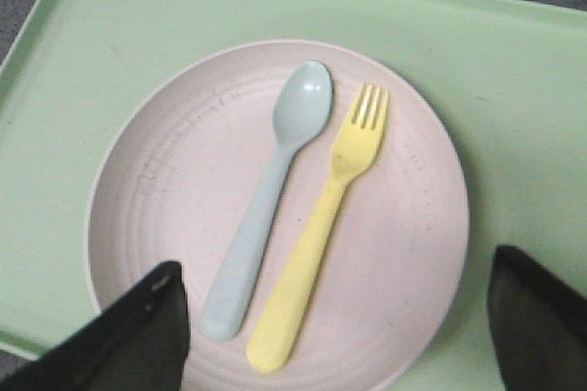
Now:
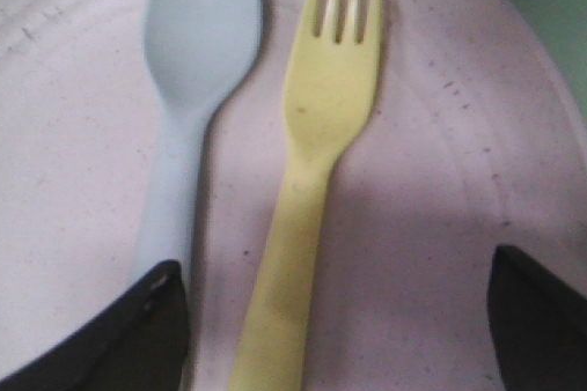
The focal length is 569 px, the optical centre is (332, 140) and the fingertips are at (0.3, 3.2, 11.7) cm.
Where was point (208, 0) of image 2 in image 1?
[306, 99]
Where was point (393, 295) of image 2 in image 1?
[367, 254]
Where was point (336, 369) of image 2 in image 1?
[331, 287]
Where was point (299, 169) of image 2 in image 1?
[332, 182]
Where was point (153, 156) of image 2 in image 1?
[265, 166]
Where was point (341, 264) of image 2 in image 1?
[344, 234]
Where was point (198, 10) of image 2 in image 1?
[300, 103]
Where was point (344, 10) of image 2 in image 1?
[368, 114]
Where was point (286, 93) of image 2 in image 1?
[333, 147]
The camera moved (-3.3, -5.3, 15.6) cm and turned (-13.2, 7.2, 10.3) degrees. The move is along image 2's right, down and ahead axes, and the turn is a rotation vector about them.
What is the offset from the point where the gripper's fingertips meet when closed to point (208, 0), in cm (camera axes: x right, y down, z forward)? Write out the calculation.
Match in image 1: (306, 99)
Lens distortion: small
Without the rotation = (306, 99) rotated by (13.2, -7.2, -10.3) degrees = (211, -26)
Parallax in y = -26 − 0 = -26 px
Pixels from centre = -26 − 140 = -166 px
Depth = (focal length × move down − pixels from centre × move ahead) / parallax = (569 × (-5.3) − (-166) × 15.6) / (-26) = (-3015.7 − (-2589.6)) / (-26) = -426.1 / (-26) = 16.4 cm
Right of the camera = (x − centre x) × depth / focal length = (208 − 332) × 16.4 / 569 = -3.6 cm
Down from the camera = (y − centre y) × depth / focal length = (0 − 140) × 16.4 / 569 = -4.0 cm
From the fingertips = (right, down, depth) − fingertips = (-3.6, -4.0, 16.4) − (0.3, 3.2, 11.7) = (-3.9, -7.2, 4.7) cm
Would the fingertips close on that exact spot? no
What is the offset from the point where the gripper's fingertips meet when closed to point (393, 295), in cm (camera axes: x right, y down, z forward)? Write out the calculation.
Match in image 1: (367, 254)
Lens distortion: small
Without the rotation = (367, 254) rotated by (13.2, -7.2, -10.3) degrees = (303, 120)
Parallax in y = 120 − 295 = -175 px
Pixels from centre = 120 − 140 = -20 px
Depth = (focal length × move down − pixels from centre × move ahead) / parallax = (569 × (-5.3) − (-20) × 15.6) / (-175) = (-3015.7 − (-312)) / (-175) = -2703.7 / (-175) = 15.4 cm
Right of the camera = (x − centre x) × depth / focal length = (393 − 332) × 15.4 / 569 = 1.7 cm
Down from the camera = (y − centre y) × depth / focal length = (295 − 140) × 15.4 / 569 = 4.2 cm
From the fingertips = (right, down, depth) − fingertips = (1.7, 4.2, 15.4) − (0.3, 3.2, 11.7) = (1.4, 1.0, 3.7) cm
Would the fingertips close on that exact spot? no
